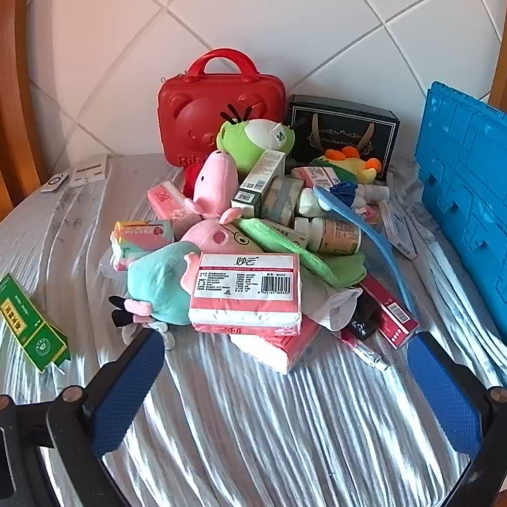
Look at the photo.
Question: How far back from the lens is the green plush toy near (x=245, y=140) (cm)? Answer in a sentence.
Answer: From the lens, the green plush toy near (x=245, y=140) is about 47.1 cm away.

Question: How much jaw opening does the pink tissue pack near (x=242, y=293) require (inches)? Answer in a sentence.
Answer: The span of the pink tissue pack near (x=242, y=293) from edge to edge is 4.7 in.

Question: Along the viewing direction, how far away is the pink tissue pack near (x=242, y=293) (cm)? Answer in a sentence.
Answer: Along the camera's viewing axis, the pink tissue pack near (x=242, y=293) is 31.9 cm out.

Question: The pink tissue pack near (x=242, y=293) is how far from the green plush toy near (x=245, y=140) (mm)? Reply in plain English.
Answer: Straight-line distance, the green plush toy near (x=245, y=140) to the pink tissue pack near (x=242, y=293): 277 mm.

